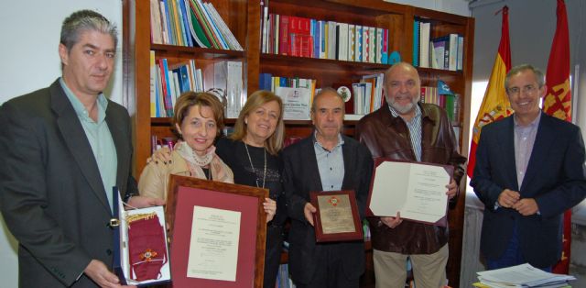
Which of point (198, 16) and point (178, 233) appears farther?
point (198, 16)

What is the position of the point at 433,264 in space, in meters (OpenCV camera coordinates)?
(0.95, 0.82, 2.93)

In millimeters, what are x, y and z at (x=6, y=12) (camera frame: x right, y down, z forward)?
(-1833, -842, 2762)

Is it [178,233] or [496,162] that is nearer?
[178,233]

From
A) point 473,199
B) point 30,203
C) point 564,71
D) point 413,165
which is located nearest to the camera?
point 30,203

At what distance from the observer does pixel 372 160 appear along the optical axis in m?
2.80

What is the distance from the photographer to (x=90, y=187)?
174 cm

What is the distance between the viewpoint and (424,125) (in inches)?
116

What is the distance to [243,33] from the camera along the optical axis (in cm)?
318

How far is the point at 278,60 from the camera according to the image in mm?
3533

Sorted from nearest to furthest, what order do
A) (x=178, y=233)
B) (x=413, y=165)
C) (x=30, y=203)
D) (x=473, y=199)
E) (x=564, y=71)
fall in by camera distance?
(x=30, y=203), (x=178, y=233), (x=413, y=165), (x=564, y=71), (x=473, y=199)

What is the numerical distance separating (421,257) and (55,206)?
225cm

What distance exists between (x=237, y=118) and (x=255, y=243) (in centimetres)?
107

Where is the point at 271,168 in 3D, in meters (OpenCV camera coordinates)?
(-0.13, 0.15, 2.63)

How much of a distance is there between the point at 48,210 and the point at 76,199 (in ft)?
0.34

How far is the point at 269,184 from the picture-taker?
2602 millimetres

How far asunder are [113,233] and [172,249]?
0.27 m

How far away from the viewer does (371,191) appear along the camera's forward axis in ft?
8.69

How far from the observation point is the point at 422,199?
8.70ft

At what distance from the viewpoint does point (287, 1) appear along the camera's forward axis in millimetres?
3555

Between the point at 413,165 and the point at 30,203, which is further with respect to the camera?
the point at 413,165

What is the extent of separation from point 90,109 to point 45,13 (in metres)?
1.47

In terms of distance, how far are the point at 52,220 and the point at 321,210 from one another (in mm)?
1335
